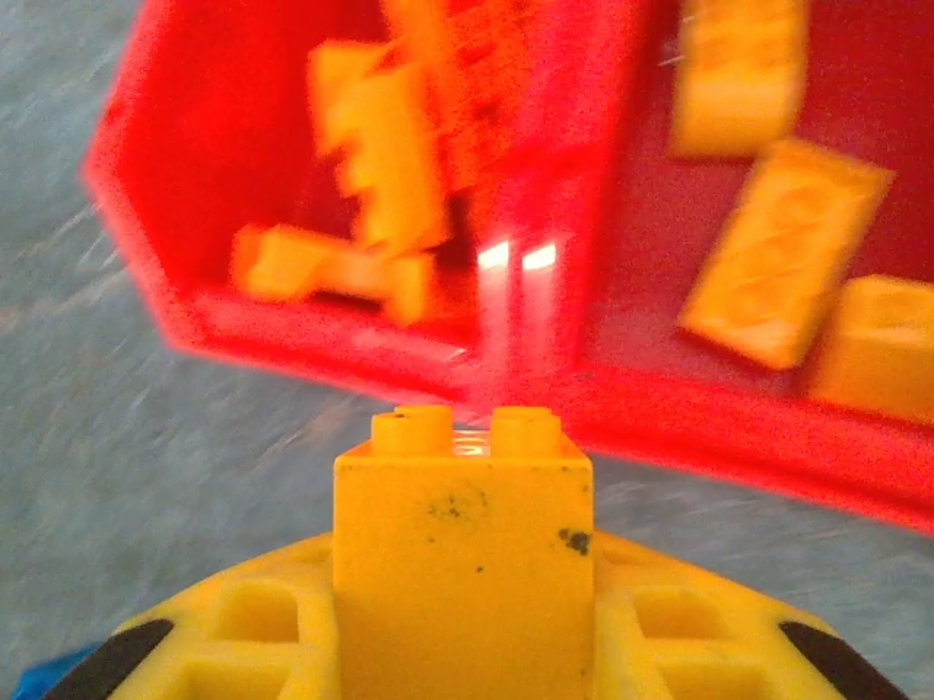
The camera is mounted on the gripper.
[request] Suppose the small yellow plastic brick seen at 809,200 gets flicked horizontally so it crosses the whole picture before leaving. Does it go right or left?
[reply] left
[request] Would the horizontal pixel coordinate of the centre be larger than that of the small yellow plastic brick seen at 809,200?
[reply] no
